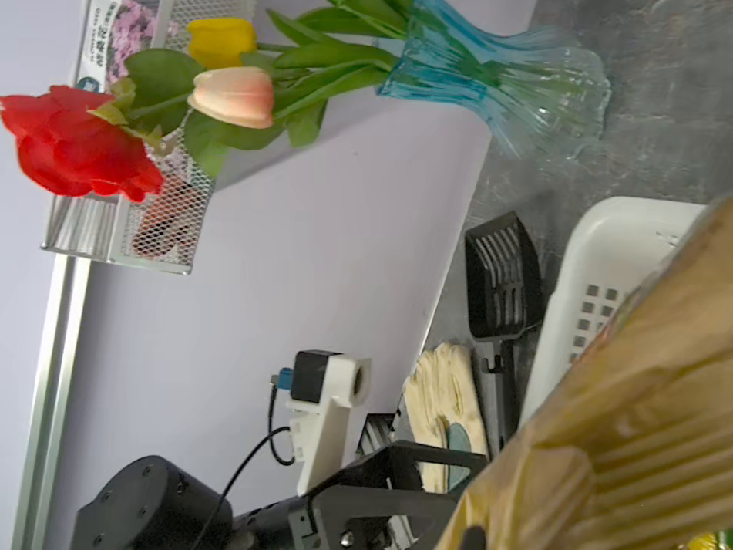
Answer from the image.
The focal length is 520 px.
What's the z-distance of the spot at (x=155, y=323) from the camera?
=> 25.8 inches
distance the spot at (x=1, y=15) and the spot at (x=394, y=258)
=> 16.6 inches
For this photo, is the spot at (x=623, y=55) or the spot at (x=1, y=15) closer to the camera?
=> the spot at (x=623, y=55)
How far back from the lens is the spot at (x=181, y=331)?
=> 26.2 inches
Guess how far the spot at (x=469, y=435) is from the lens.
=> 21.0 inches
